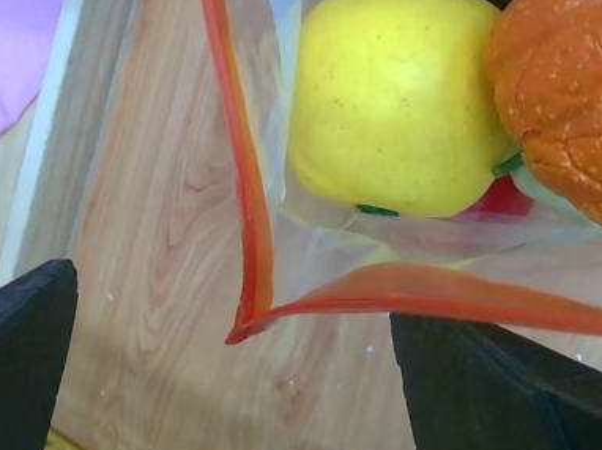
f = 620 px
Compared with the spot at 583,19, the spot at 85,354 is farther from the lens by 272 mm.
The camera sees the spot at 579,7 at a depth of 138 mm.
From the lens, the spot at 546,25 is about 143 mm away.
The distance between the lens and the spot at 434,442 is 117 mm.
Depth-wise, of the spot at 202,60 and the spot at 2,339, the nearer is the spot at 2,339.
The segment joining the spot at 579,7 and the spot at 2,339 has a length of 134 mm.
